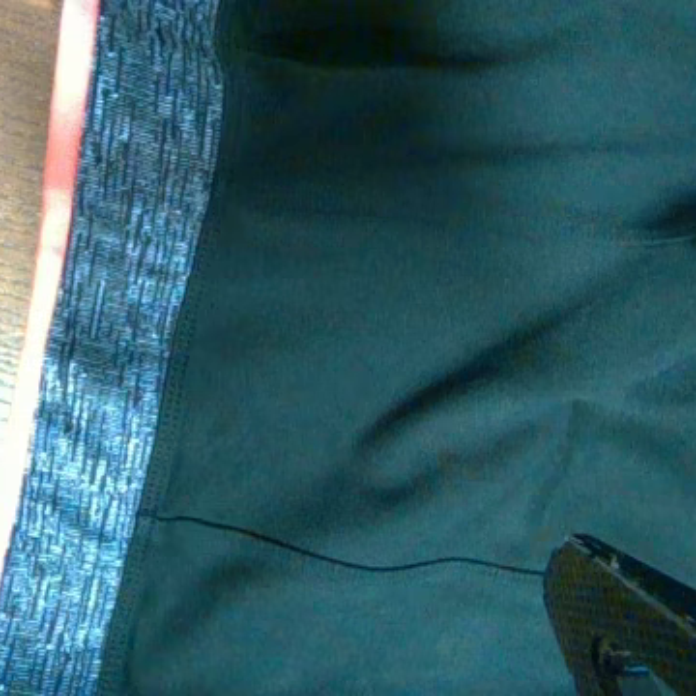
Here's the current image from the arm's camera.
quick one: does the black fabric seen at x=524, y=331 move right or left to get to the red strip seen at x=68, y=134?
Left.
If the gripper has to get away from the red strip seen at x=68, y=134, which way should it move vertically in the image, down or up?
Down.
Going by the picture alone, is the black fabric seen at x=524, y=331 up or down from the red strip seen at x=68, y=134? One word.
Down.
